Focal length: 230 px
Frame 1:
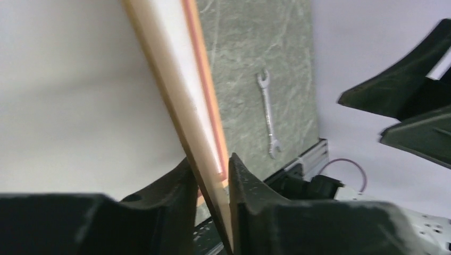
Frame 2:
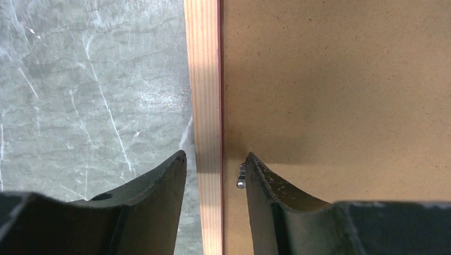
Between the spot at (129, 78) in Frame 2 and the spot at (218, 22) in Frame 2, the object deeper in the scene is the spot at (129, 78) in Frame 2.
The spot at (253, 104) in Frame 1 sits 52.4 cm from the camera.
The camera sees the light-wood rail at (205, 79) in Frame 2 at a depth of 12.7 cm.
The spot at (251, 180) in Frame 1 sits 9.4 cm from the camera.
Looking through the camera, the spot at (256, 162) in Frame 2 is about 11.8 cm away.
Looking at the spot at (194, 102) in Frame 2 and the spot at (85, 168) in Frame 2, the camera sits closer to the spot at (194, 102) in Frame 2.
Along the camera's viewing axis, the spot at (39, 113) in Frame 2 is 15.8 cm out.
